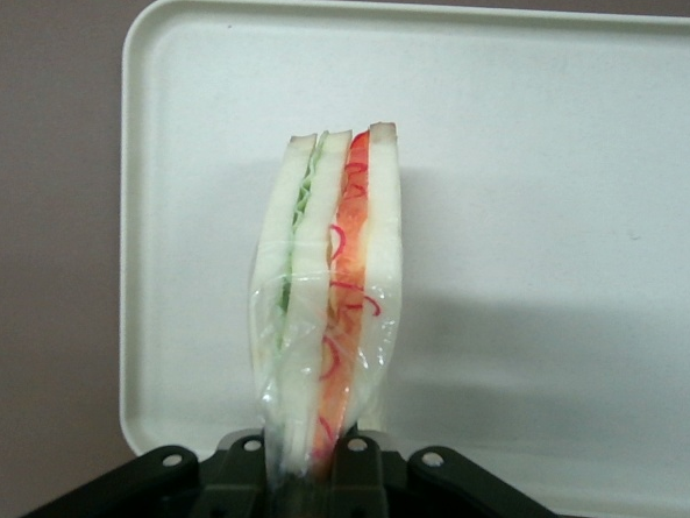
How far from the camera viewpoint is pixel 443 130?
241 millimetres

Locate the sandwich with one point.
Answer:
[329,295]

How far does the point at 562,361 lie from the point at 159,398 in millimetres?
236

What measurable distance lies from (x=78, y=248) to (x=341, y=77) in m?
0.182

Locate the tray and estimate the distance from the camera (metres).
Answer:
(557, 155), 0.238 metres

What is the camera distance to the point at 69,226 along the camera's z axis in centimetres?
26.7

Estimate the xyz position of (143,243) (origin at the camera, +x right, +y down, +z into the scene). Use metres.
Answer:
(-0.116, -0.009, 0.263)

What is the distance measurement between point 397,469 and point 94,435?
0.799 ft

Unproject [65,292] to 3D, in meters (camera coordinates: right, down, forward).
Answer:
(-0.168, 0.020, 0.272)

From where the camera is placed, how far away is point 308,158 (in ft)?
0.580

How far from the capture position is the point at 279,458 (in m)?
0.118

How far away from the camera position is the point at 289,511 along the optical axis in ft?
0.373

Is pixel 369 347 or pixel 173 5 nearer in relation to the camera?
pixel 369 347

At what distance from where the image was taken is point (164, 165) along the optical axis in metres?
0.257

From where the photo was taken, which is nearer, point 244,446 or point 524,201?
point 244,446

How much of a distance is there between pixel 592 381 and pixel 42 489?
13.48 inches

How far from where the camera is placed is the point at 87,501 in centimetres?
9.6

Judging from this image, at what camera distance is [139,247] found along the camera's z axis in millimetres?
263

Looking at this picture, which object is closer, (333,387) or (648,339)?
(333,387)
